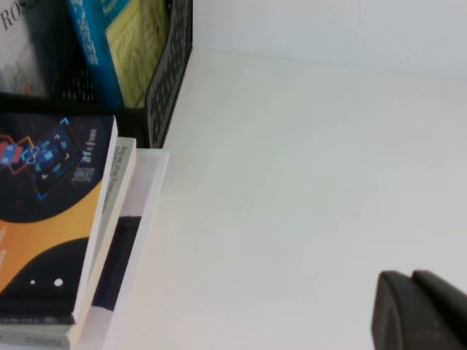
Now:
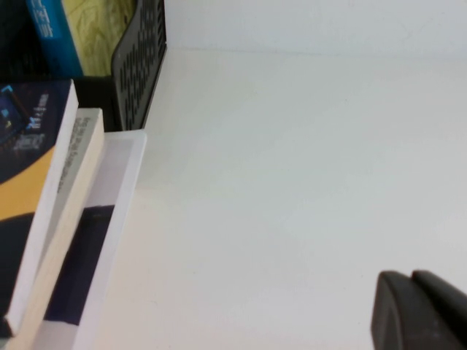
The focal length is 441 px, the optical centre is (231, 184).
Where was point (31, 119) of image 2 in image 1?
[84, 152]
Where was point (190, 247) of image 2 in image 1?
[196, 247]
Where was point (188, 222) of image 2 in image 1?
[197, 224]
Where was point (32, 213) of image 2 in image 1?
[87, 237]
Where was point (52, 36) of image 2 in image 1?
[97, 64]
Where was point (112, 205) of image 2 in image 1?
[139, 217]
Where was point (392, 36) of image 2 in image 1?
[397, 55]
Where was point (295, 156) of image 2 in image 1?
[291, 170]
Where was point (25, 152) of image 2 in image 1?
[80, 183]
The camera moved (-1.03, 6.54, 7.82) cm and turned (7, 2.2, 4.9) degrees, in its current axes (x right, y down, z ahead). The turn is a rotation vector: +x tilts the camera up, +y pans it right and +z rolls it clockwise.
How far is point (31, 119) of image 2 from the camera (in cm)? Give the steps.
In image 1: (84, 152)
Lens distortion: small
Without the rotation = (84, 152) rotated by (-7, -2.2, -4.9) degrees = (65, 219)
Shift in y = 219 - 119 = 100 px
Pixels from centre = 219 - 184 = 35 px
Depth = (focal length * move down - pixels from centre * move ahead) / shift = (441 * 6.54 - 35 * 7.82) / 100 = (2884.14 - 273.7) / 100 = 2610.44 / 100 = 26.1 cm
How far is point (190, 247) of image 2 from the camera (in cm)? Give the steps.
In image 1: (196, 247)
Lens distortion: small
Without the rotation = (196, 247) rotated by (-7, -2.2, -4.9) degrees = (186, 307)
Shift in y = 307 - 247 = 60 px
Pixels from centre = 307 - 184 = 123 px
Depth = (focal length * move down - pixels from centre * move ahead) / shift = (441 * 6.54 - 123 * 7.82) / 60 = (2884.14 - 961.86) / 60 = 1922.28 / 60 = 32.0 cm
